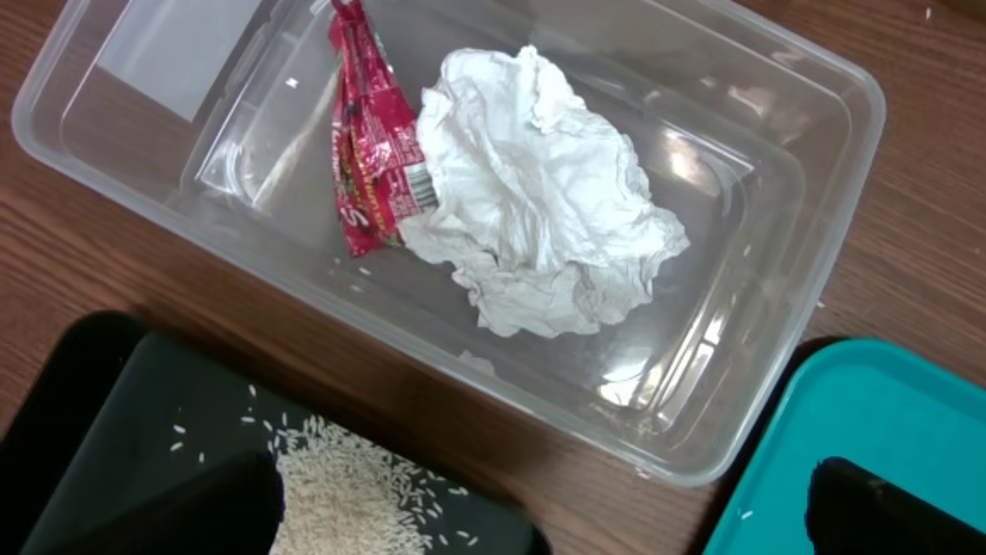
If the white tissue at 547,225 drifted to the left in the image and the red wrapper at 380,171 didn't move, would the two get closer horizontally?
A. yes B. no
A
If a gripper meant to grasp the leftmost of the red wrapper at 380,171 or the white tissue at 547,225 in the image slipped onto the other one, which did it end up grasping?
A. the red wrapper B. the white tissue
B
